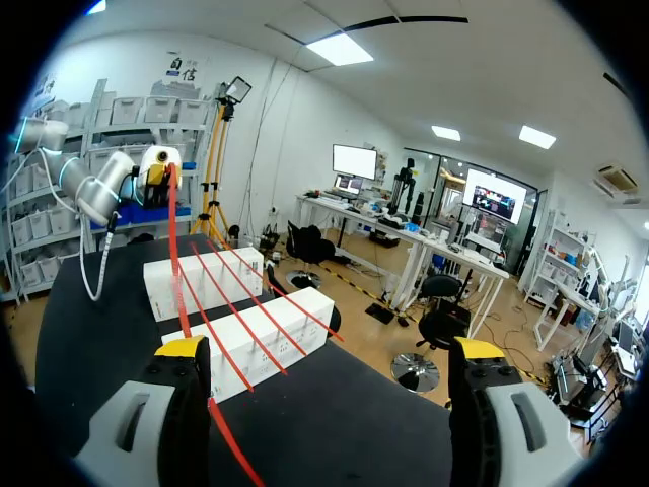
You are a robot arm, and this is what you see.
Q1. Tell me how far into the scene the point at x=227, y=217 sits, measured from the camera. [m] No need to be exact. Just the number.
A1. 2.52

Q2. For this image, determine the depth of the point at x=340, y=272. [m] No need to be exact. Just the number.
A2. 2.54

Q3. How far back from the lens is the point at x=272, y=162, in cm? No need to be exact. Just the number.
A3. 272

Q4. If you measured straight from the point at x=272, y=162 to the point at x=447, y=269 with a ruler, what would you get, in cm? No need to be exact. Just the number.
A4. 281

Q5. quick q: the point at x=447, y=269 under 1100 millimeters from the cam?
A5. no

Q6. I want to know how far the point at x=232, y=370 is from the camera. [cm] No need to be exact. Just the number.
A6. 23

